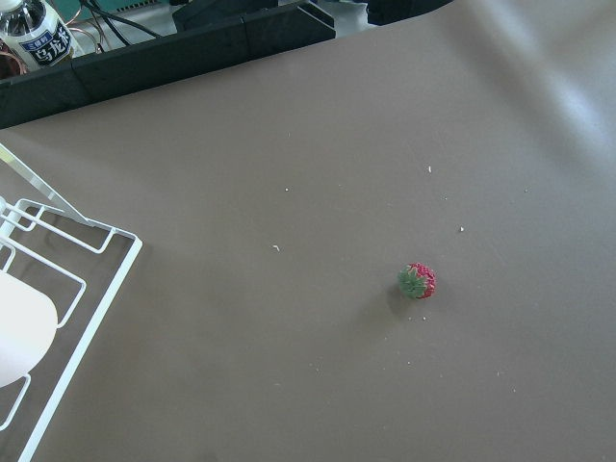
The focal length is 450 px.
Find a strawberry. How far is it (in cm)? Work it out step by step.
Position in the image: (416, 279)
Opposite edges: (398, 281), (435, 281)
Span in pixels = 435 - 398 = 37 px
Physical span: about 3.0 cm
Depth = focal length * physical span / span in pixels = 450 * 3.0 / 37 = 36.5 cm
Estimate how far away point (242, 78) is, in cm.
51.0
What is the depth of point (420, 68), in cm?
51.1
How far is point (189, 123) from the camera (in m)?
0.486
